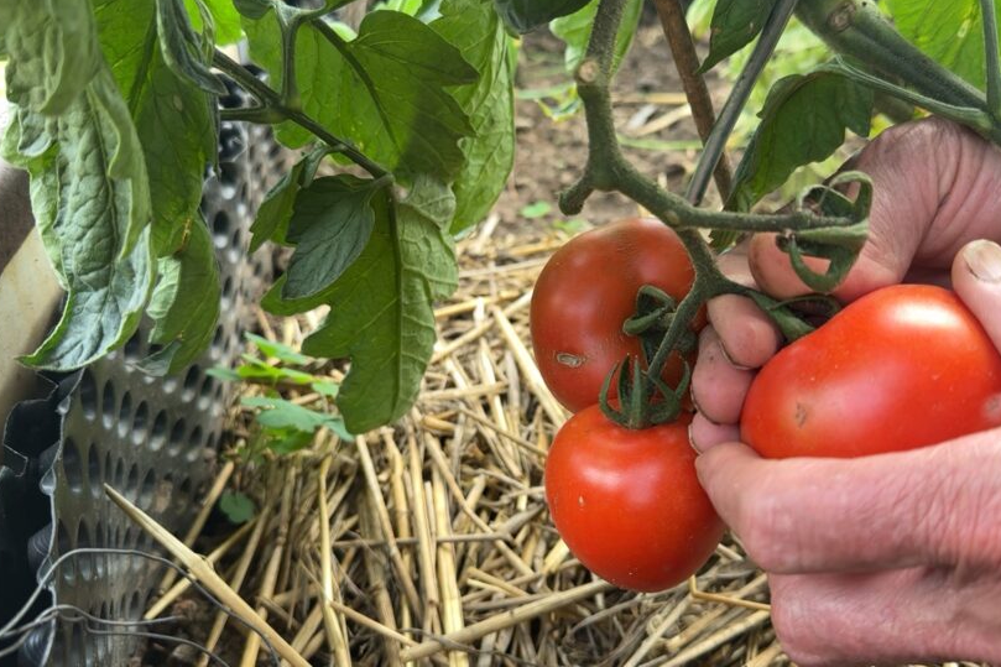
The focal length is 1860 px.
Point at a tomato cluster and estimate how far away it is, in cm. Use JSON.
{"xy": [606, 458], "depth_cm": 59.6}
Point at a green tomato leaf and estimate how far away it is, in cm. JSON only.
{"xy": [88, 219], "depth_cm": 51.9}
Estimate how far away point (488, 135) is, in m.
0.69
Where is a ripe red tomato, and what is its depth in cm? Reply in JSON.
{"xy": [880, 379], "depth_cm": 52.7}
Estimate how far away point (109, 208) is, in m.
0.52
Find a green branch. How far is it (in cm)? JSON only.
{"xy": [286, 113], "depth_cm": 58.7}
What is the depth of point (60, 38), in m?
0.48
